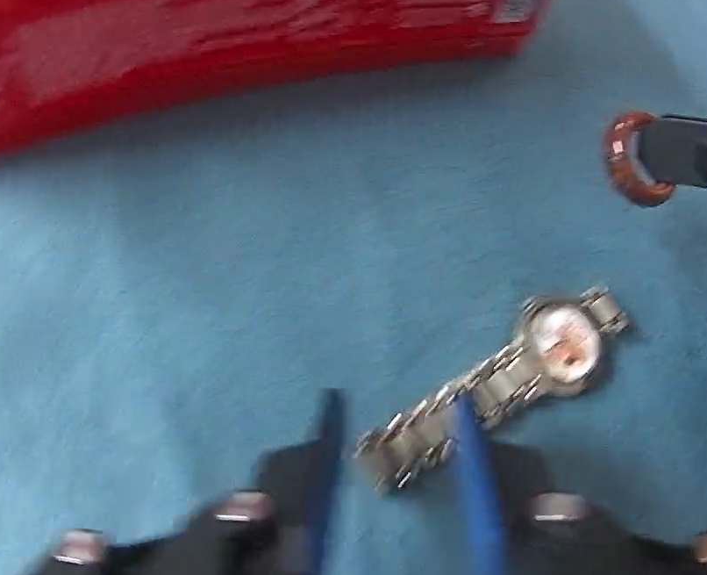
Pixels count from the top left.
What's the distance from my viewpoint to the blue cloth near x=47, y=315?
about 0.137 m
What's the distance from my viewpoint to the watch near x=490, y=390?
about 0.150 m
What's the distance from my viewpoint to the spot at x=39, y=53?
about 0.125 m
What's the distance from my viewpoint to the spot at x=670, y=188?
about 0.163 m
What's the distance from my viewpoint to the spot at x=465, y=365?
about 0.155 m
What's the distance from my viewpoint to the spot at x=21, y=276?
about 0.140 m
